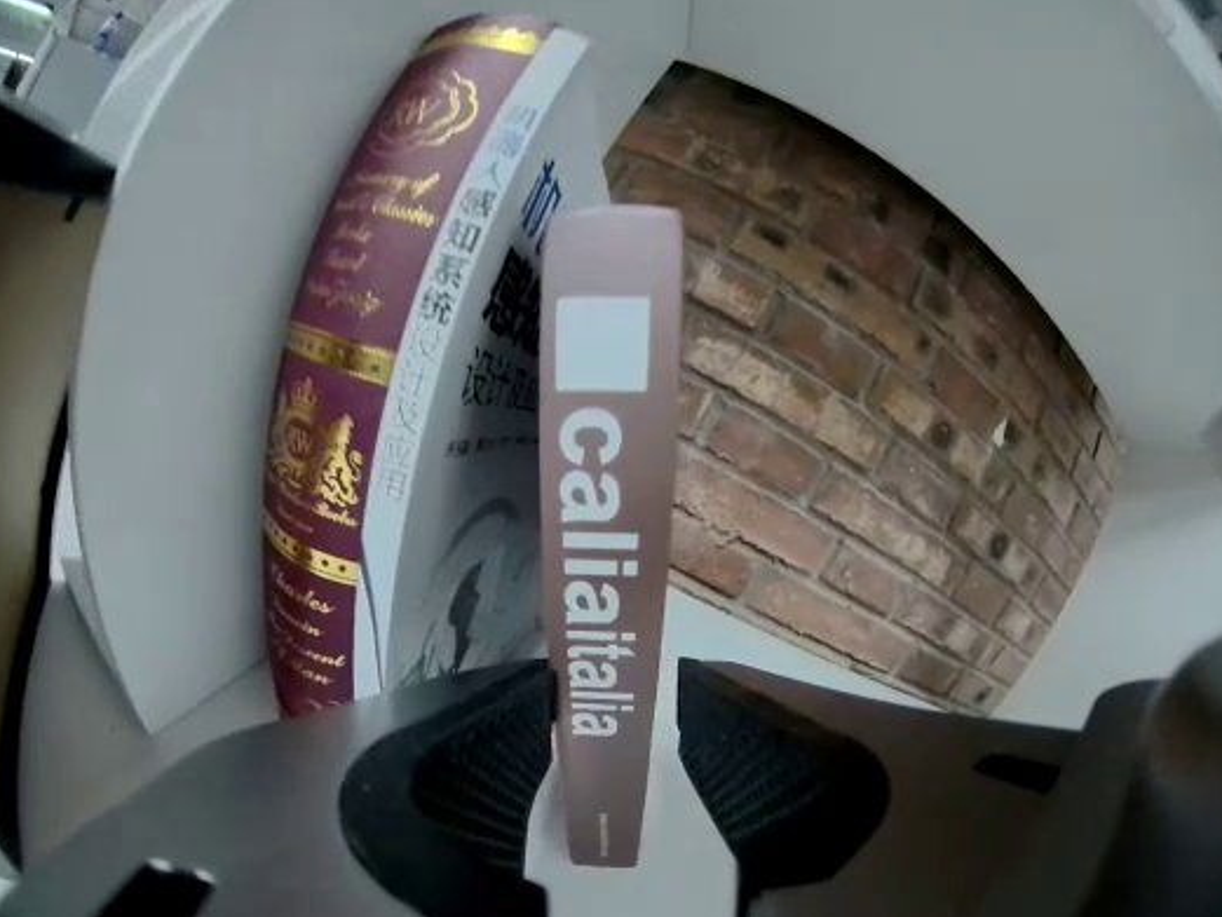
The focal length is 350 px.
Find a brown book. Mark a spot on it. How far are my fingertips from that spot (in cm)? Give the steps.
Where the fingertips would meet: at (637, 646), depth ≈ 11.0 cm
Brown book: at (603, 467), depth ≈ 7.9 cm
Forward = object depth - fingertip depth = 7.9 - 11.0 = -3.1 cm
Right of the fingertips ≈ -1.0 cm
Down from the fingertips ≈ -5.7 cm
Distance = sqrt(forward^2 + right^2 + down^2) = sqrt((-3.1)^2 + (-1.0)^2 + (-5.7)^2) = 6.6 cm
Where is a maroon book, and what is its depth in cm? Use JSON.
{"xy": [329, 467], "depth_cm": 8.1}
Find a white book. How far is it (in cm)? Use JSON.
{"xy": [456, 420], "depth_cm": 8.2}
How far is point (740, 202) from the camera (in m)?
0.280
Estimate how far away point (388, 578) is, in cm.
7.5
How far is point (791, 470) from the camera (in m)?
0.320
